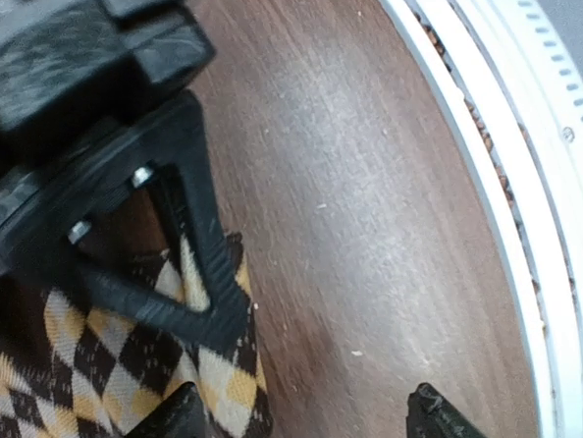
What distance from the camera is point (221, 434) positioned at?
4.93 inches

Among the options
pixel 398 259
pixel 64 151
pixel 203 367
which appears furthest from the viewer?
pixel 398 259

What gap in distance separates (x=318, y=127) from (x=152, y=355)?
0.396 ft

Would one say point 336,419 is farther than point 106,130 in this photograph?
Yes

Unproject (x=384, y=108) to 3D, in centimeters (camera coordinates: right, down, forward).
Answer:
(4.3, -5.2, 14.4)

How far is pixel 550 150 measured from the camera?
14.6 centimetres

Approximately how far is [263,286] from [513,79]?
17.6 centimetres

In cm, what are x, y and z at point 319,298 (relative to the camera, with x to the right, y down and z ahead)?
(1.2, 3.3, 13.4)

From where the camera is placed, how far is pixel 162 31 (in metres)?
0.06

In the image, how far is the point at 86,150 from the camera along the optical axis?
0.07m

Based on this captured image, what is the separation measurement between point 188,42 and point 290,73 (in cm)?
8.8

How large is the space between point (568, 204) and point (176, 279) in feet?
0.69

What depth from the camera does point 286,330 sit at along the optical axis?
13.2cm

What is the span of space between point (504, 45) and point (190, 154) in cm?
18.7

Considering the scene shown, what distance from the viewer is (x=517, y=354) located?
0.14m

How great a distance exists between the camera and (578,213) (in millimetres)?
143

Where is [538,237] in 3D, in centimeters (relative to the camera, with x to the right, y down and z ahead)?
(13.1, 0.8, 14.1)

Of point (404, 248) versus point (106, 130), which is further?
point (404, 248)

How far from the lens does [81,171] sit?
0.217 ft

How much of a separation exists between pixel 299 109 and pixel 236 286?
8.1cm

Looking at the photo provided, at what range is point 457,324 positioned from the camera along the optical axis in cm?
13.6

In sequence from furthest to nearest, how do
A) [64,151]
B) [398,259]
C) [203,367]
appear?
[398,259] → [203,367] → [64,151]
